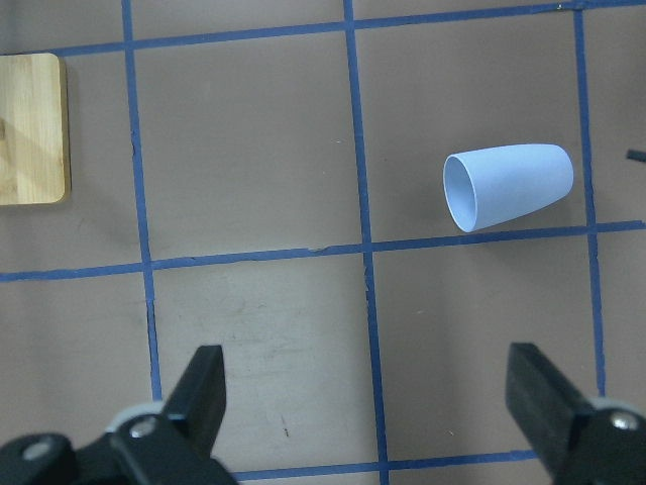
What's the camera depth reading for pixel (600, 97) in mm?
Approximately 497 millimeters
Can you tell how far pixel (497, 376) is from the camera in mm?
Approximately 504 millimeters
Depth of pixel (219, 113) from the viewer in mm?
Approximately 504 millimeters
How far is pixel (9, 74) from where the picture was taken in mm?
Approximately 498 millimeters
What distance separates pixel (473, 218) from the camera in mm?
Approximately 478 millimeters
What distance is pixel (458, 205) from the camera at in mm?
Approximately 493 millimeters
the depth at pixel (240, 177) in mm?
Approximately 505 millimeters
